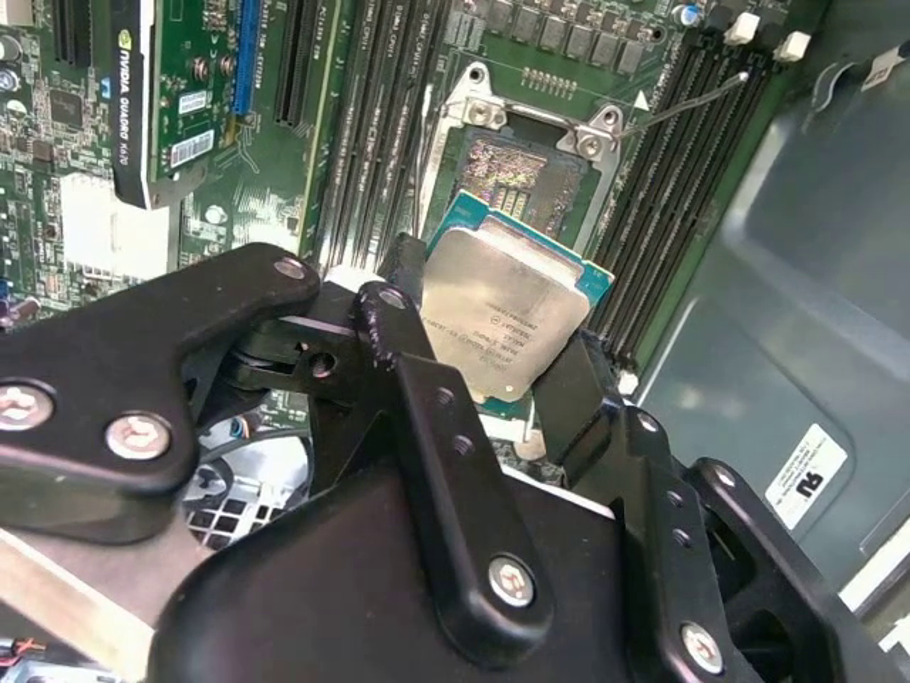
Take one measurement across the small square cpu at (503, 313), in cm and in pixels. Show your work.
True span ≈ 4.2 cm
Edges: (425, 268), (563, 348)
Apparent span = sqrt((563 - 425)^2 + (348 - 268)^2) = 160 px
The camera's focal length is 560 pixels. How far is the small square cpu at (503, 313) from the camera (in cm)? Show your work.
Depth = focal length * true span / apparent span = 560 * 4.2 / 160 = 14.7 cm
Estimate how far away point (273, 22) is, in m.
0.209
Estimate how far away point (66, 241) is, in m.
0.241
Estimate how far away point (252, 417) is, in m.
0.294
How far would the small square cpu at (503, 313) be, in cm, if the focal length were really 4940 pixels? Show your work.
Depth = focal length * true span / apparent span = 4940 * 4.2 / 160 = 129.7 cm
